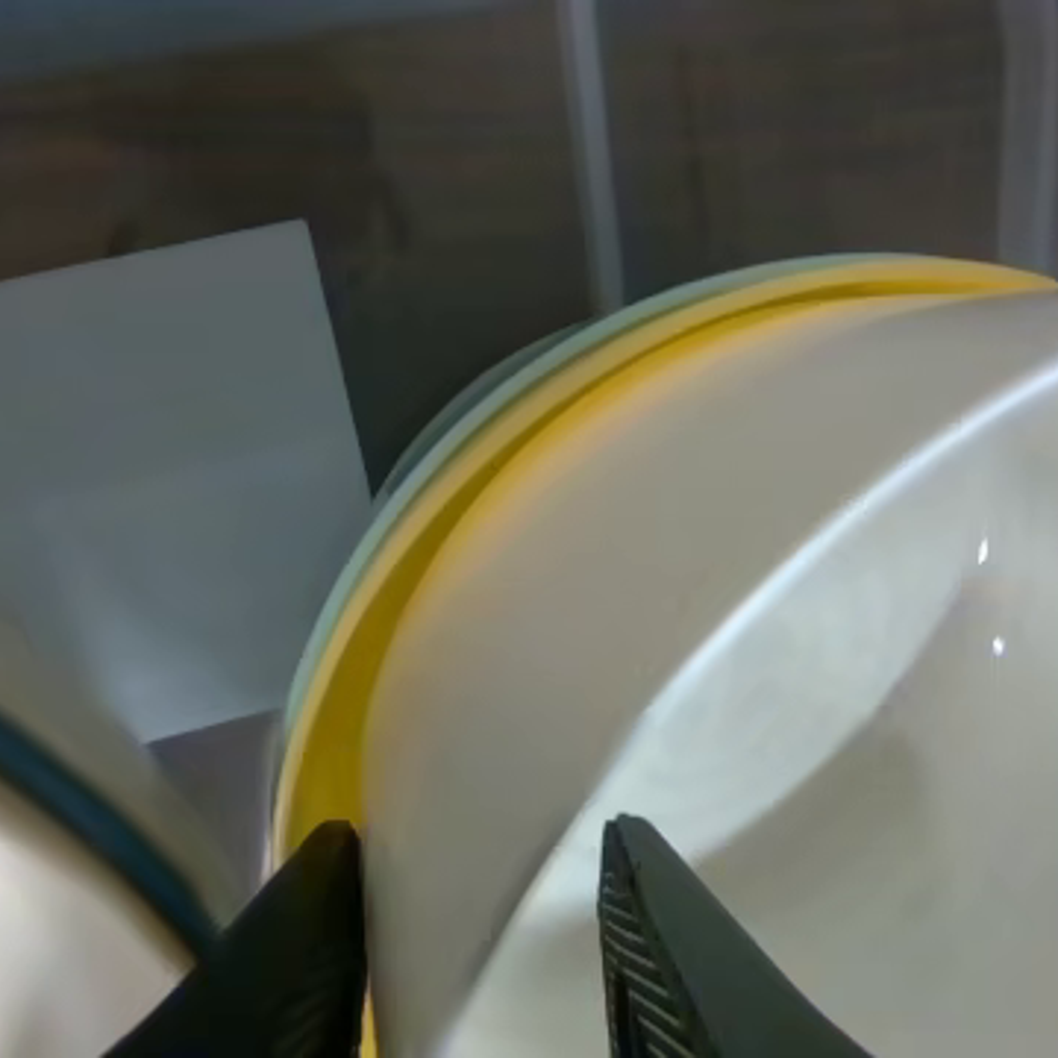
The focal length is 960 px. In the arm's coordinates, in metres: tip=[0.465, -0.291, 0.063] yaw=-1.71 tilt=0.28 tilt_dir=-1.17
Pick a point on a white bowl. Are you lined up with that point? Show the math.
White bowl: pixel (897, 689)
Going straight down, the gripper lands at: (396, 626)
Offset right in the picture ~ 0.079 m
Offset up in the picture ~ -0.010 m
Picture right, in the arm's axes = (cos(yaw), sin(yaw)) = (cos(-1.71), sin(-1.71)) = (-0.139, -0.990)
Picture up, in the arm's axes = (-sin(yaw), cos(yaw)) = (0.990, -0.139)
Move = offset right * picture right + offset up * picture up = 0.079 * (-0.139, -0.990) + (-0.010) * (0.990, -0.139) = (-0.021, -0.077) m
Goal = tip + move = (0.465, -0.291) + (-0.021, -0.077) = (0.444, -0.368) m
Distance to move = sqrt((-0.021)**2 + (-0.077)**2) = 0.080 m
Lined up (within 0.02 m)? 0.080 >= 0.02, so no
